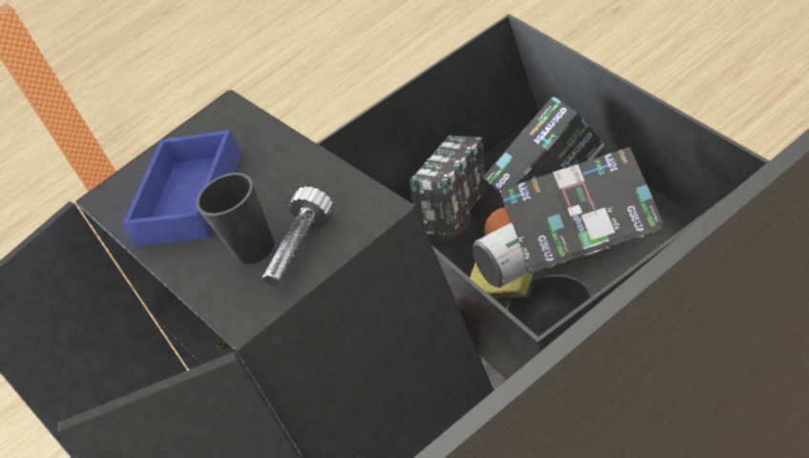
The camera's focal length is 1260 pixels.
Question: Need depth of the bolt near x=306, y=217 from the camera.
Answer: 1.43 meters.

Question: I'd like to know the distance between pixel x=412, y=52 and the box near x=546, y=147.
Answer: 2.18 meters.

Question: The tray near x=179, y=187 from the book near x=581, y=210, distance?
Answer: 0.56 meters.

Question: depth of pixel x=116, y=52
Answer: 4.62 meters.

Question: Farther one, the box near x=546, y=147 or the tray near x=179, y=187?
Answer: The box.

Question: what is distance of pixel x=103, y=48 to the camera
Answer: 4.67 meters.

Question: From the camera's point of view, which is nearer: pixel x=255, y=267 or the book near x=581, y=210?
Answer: Pixel x=255, y=267.

